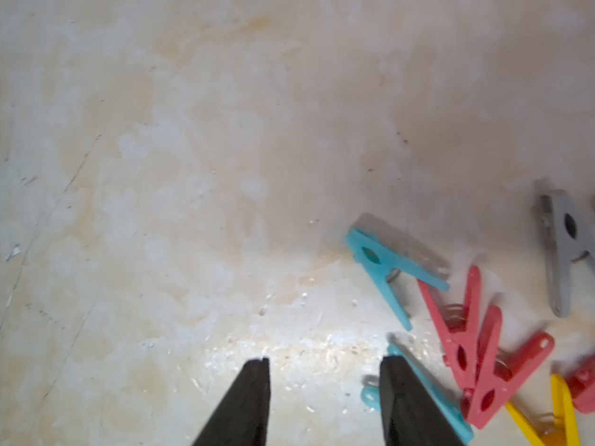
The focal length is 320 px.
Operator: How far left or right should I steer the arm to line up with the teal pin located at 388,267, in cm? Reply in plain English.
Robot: To be in line with the teal pin located at 388,267, the fingertips should slide 2.9 centimeters right.
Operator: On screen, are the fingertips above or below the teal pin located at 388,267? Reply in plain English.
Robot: The fingertips appear below the teal pin located at 388,267 in the picture.
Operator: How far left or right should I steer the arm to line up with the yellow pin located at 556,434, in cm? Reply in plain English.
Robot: To be in line with the yellow pin located at 556,434, the fingertips should slide 11.3 centimeters right.
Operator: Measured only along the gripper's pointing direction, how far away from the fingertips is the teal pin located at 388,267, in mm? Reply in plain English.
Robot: The gripper's remaining advance to be level with the teal pin located at 388,267 is 70 millimeters.
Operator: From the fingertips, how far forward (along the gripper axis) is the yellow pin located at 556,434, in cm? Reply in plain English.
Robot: The approach-axis offset between the TCP and the yellow pin located at 556,434 is 3.2 centimeters.
